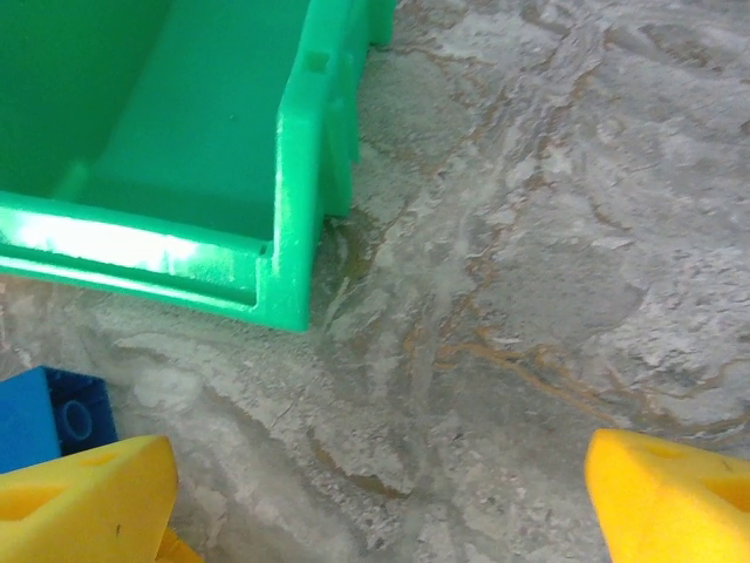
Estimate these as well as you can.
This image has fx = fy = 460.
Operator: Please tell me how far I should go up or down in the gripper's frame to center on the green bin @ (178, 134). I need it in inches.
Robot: up: 1.8
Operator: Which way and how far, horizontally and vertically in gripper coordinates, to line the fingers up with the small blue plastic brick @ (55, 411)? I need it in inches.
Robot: left: 4.0, then down: 1.0
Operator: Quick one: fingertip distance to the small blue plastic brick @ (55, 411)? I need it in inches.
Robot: 4.5
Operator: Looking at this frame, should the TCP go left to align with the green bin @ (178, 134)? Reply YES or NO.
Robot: YES.
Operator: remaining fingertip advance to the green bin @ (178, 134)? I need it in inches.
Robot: 5.4
